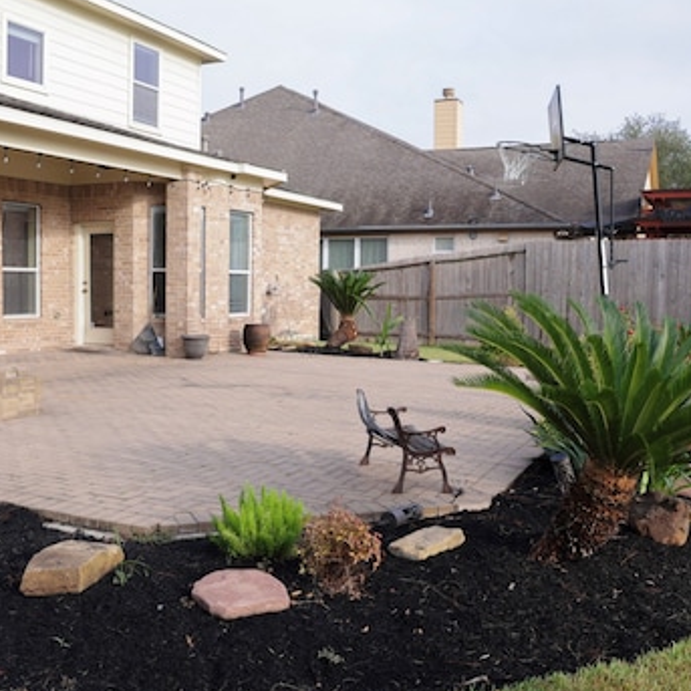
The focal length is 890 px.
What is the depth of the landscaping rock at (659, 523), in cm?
487.5
